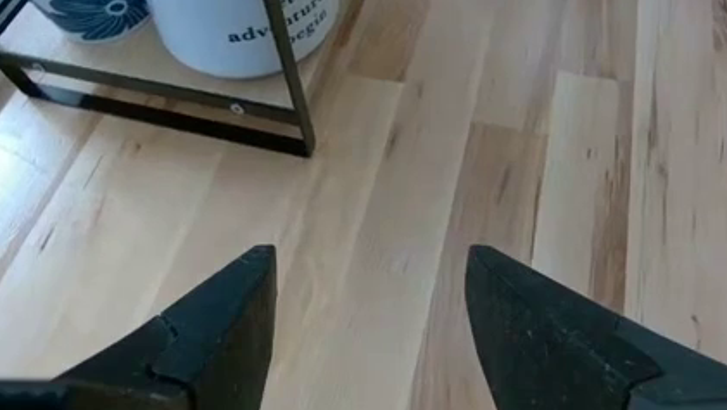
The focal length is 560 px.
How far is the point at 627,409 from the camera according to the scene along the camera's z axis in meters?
0.06

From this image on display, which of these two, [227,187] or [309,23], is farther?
[227,187]

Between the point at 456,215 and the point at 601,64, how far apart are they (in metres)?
0.14

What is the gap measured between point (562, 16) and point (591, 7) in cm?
2.1

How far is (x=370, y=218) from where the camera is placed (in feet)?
0.99

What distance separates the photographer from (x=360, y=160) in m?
0.32

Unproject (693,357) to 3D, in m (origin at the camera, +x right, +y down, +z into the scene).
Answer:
(0.039, 0.018, 0.069)

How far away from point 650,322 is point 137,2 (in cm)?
30.5

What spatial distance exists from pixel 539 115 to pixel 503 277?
0.26 meters

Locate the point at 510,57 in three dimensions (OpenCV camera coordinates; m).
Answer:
(0.091, -0.092, 0.350)

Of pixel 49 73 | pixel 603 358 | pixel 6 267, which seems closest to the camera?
pixel 603 358

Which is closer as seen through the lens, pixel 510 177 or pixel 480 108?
pixel 510 177

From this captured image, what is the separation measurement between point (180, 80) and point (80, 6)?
62 mm

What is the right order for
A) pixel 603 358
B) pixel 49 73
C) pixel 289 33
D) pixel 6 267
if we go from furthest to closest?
pixel 49 73
pixel 6 267
pixel 289 33
pixel 603 358

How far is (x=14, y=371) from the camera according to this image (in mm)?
268

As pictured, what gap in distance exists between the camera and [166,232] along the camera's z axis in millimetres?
301

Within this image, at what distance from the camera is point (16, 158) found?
327mm

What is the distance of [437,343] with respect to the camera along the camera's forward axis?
26.9 centimetres

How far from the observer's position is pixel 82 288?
0.29 m

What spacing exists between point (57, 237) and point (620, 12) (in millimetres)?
370

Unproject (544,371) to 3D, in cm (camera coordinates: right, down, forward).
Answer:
(2.5, 2.3, 8.0)

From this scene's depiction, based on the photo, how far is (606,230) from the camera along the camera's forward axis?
29.3 cm
